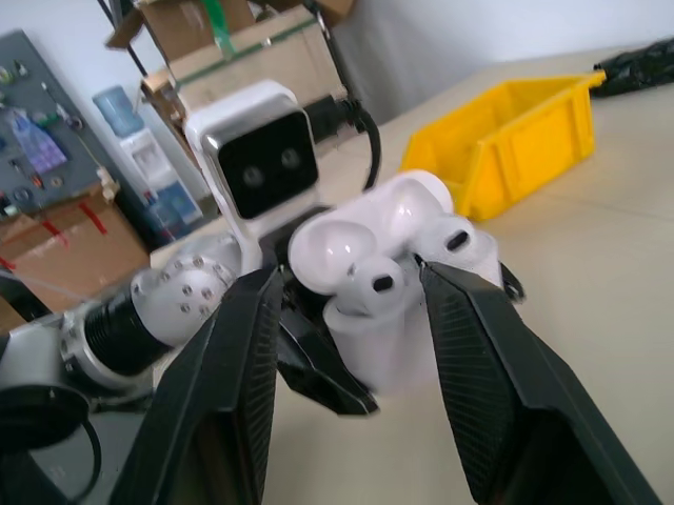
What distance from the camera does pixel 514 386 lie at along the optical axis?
0.192ft

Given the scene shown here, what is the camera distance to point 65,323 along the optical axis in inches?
10.58

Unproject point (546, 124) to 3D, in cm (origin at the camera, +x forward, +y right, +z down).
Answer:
(37.6, 19.7, -11.5)

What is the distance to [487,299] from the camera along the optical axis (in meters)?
0.074

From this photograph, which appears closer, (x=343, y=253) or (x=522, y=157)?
(x=343, y=253)

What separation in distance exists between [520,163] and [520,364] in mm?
364

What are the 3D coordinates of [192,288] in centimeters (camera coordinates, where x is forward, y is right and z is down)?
(24.1, -8.0, 2.2)

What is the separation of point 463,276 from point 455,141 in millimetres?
427

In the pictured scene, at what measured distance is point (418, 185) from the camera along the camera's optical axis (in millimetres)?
159

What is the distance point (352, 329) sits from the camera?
11.5 centimetres

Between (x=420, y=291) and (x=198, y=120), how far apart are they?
0.113 metres

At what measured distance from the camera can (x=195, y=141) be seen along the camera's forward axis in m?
0.166

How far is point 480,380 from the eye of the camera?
67mm

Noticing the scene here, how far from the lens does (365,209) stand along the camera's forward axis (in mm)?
162

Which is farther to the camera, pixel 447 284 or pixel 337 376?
pixel 337 376

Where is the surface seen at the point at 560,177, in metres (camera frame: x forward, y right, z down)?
(0.421, 0.236, -0.075)

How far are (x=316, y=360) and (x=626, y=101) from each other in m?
0.565

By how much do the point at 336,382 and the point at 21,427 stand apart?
23.9 centimetres

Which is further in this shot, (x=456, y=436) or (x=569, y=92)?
(x=569, y=92)

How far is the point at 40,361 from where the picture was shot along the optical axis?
10.03 inches

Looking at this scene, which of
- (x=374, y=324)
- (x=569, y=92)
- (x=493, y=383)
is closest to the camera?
(x=493, y=383)

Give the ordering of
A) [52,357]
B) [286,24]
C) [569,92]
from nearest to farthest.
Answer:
1. [52,357]
2. [569,92]
3. [286,24]

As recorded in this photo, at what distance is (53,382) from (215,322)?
0.245m
